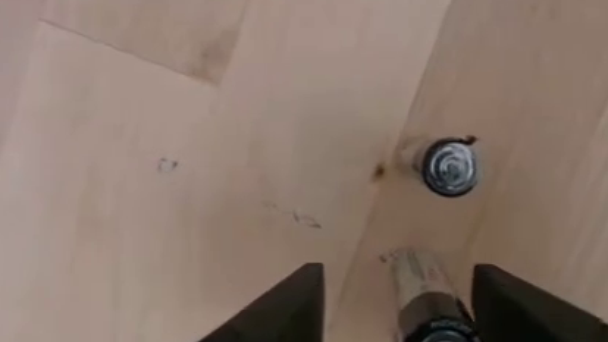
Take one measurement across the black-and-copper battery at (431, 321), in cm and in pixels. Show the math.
True size ≈ 1.2 cm
Edge pixels: (399, 324), (471, 319)
Size in pixels = sqrt((471 - 399)^2 + (324 - 319)^2) = 72 px
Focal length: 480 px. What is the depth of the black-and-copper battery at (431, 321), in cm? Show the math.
Distance = focal length * true size / size in pixels = 480 * 1.2 / 72 = 8.0 cm
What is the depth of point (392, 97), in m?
0.12
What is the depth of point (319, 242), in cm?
12.1
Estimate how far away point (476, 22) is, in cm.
11.6
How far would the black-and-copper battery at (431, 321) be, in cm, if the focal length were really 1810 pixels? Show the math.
Distance = focal length * true size / size in pixels = 1810 * 1.2 / 72 = 30.2 cm
